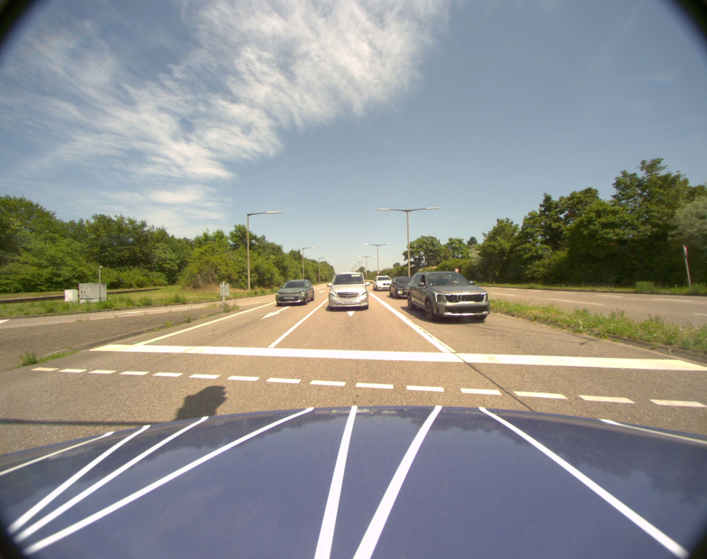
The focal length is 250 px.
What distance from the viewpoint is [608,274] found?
69.2 feet

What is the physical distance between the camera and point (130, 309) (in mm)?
15549

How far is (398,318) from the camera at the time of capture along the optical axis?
381 inches

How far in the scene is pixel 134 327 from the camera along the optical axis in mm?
9015

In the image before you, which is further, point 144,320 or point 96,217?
point 96,217

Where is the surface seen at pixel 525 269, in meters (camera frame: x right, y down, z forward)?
(20.12, -1.14, 28.91)

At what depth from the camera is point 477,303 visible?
7.62 meters

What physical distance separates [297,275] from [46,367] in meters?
51.1

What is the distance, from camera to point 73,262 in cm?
3322

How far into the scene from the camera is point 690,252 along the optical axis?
1678 centimetres

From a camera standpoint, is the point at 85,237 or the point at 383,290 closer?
the point at 383,290

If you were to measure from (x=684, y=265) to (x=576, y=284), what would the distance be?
6.79 meters

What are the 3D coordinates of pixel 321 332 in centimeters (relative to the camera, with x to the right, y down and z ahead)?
(-100, 165, 767)

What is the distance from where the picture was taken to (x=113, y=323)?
1006cm

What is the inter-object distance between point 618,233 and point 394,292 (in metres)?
18.5

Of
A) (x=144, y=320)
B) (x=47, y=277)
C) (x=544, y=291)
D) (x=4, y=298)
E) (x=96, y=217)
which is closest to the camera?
(x=144, y=320)

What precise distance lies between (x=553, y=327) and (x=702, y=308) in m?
8.28

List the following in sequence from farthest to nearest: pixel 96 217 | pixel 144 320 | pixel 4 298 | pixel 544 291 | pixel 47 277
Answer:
pixel 96 217
pixel 47 277
pixel 4 298
pixel 544 291
pixel 144 320

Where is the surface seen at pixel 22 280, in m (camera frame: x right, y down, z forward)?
(-37.40, 0.09, 28.38)

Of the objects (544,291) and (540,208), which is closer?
(544,291)

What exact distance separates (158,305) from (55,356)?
1294 cm

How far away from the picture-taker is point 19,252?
32368 millimetres

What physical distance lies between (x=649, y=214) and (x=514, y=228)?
12.5 meters
